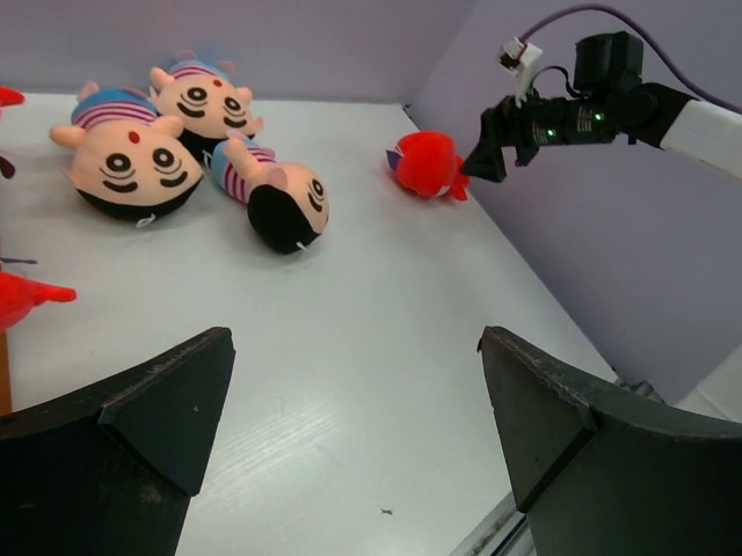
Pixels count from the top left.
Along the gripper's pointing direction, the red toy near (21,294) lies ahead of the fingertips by 0.071 metres.
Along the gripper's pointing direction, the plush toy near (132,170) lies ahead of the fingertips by 0.298 metres.
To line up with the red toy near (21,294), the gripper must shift left.
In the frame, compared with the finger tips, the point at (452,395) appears lower.
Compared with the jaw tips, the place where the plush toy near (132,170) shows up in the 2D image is higher.
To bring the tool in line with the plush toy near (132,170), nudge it left.
